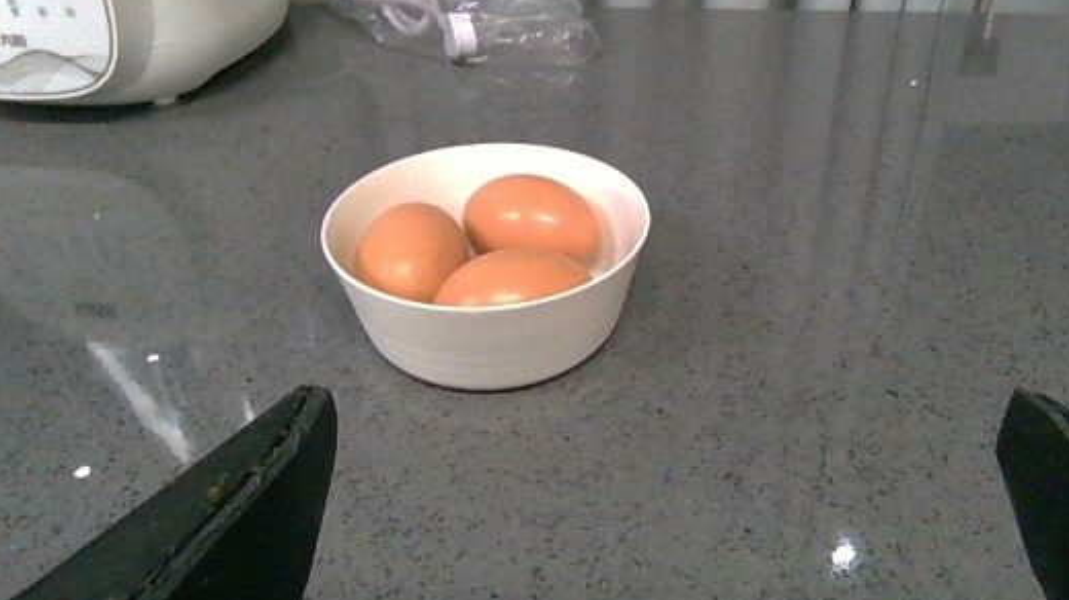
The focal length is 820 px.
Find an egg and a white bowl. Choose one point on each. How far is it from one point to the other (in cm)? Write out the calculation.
Egg: at (506, 276), depth ≈ 27.2 cm
White bowl: at (496, 348), depth ≈ 26.3 cm
Gap across the image ≈ 2.3 cm
Depth gap = 27.2 - 26.3 = 0.9 cm
Distance = sqrt(gap across the image^2 + depth gap^2) = sqrt(2.3^2 + 0.9^2) = 2.5 cm
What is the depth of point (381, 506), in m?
0.244
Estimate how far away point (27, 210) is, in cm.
39.7
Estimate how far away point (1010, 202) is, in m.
0.408
